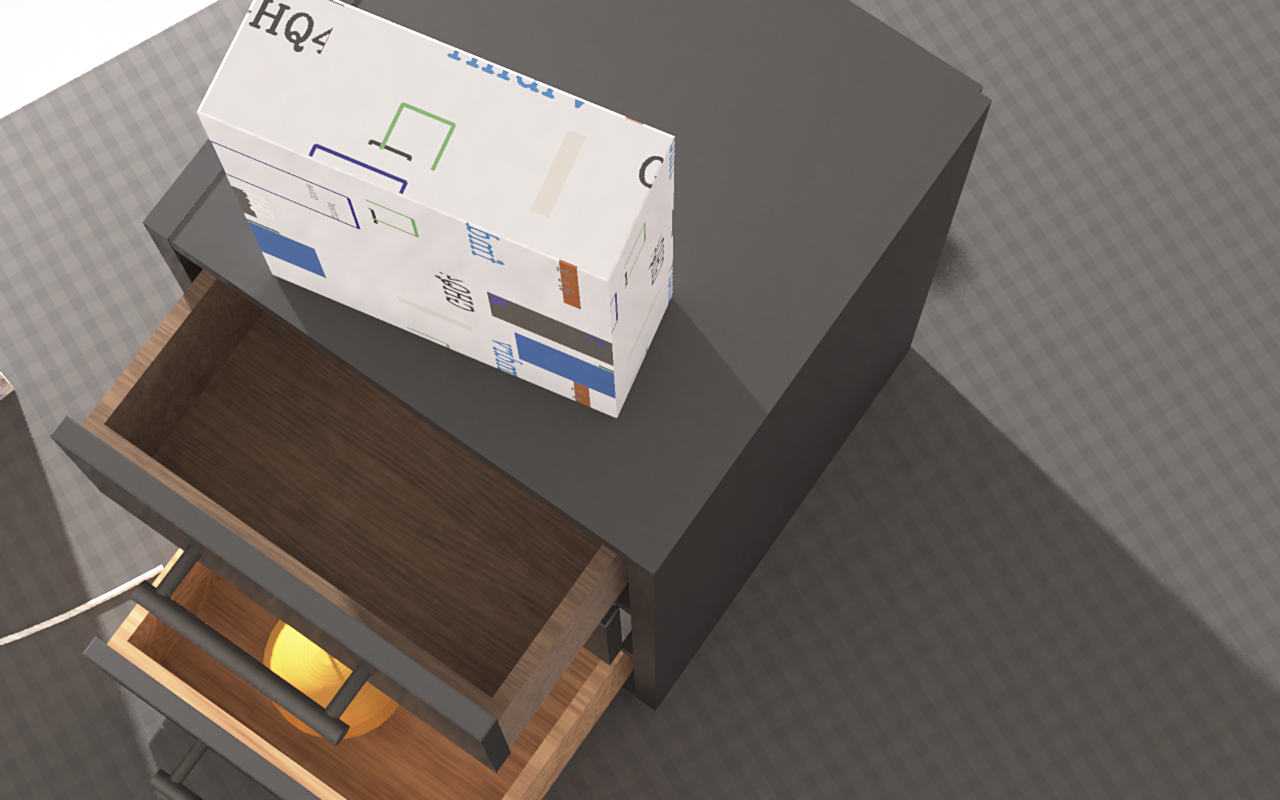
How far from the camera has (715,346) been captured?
117.6 cm

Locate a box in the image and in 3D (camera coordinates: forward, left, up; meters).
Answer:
[448, 194], at (0.982, 0.071, 0.076)

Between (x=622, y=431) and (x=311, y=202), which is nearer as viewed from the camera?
(x=311, y=202)

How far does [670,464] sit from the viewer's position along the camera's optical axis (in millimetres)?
1162

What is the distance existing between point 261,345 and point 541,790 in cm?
33.3

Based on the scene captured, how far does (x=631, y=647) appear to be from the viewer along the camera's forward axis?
1.409m

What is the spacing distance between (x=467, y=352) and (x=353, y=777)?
43.5cm

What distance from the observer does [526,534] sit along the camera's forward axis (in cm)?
128.7

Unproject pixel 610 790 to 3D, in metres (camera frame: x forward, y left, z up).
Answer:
(1.536, 0.017, -0.226)

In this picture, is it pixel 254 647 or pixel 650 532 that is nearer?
pixel 650 532

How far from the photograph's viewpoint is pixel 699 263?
1.185 meters

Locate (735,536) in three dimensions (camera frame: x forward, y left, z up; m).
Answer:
(1.356, -0.049, -0.070)

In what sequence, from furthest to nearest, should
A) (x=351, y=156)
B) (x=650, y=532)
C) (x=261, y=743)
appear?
(x=261, y=743) → (x=650, y=532) → (x=351, y=156)

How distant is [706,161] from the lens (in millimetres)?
1198

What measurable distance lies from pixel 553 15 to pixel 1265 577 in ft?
1.990

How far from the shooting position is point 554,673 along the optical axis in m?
1.244

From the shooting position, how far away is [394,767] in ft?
4.997

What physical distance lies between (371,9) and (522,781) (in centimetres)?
44.3
